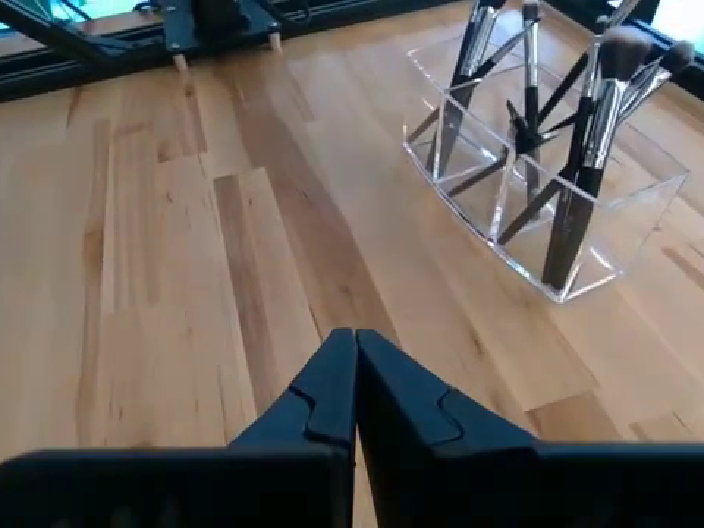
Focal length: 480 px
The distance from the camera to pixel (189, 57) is 49.6 centimeters.
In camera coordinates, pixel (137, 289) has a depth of 30.3 centimeters.
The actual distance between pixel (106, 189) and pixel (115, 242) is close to 6.6 centimeters.
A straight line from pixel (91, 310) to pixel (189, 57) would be 32.1 centimeters long.
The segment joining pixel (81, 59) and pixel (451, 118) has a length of 39.1 centimeters.
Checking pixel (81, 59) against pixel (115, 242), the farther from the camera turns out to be pixel (81, 59).
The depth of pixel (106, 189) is 37.2 centimeters.
